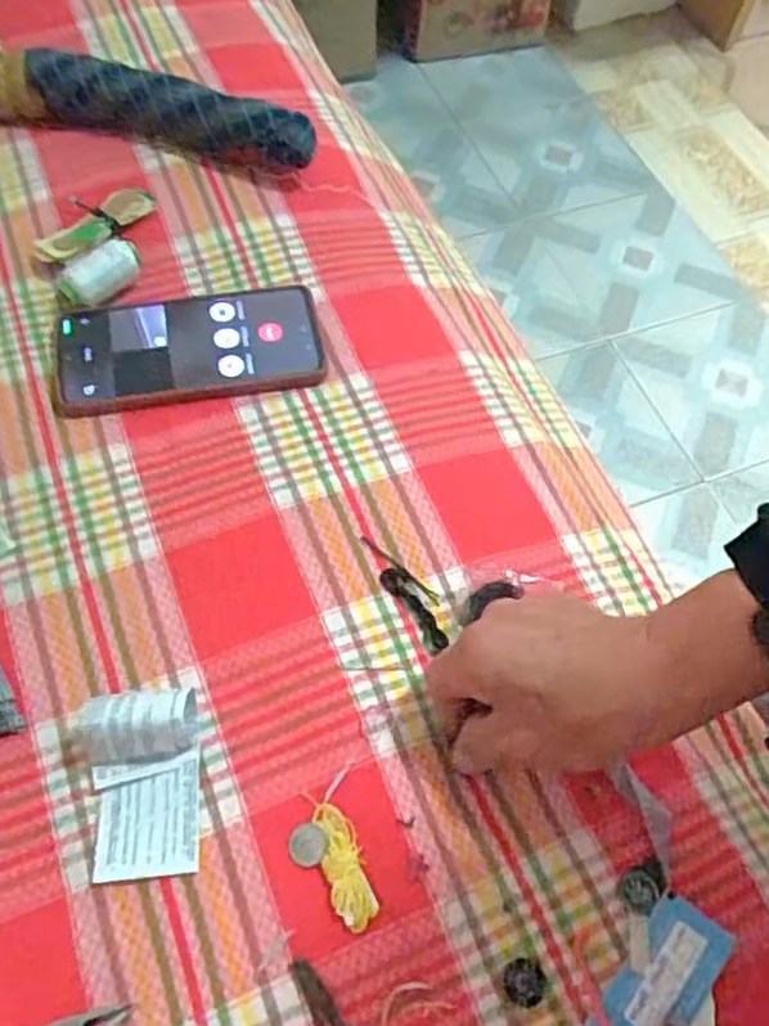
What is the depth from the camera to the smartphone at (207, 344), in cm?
52.1
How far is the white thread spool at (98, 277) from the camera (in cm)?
52.9
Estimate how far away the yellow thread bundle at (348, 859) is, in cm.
37.4
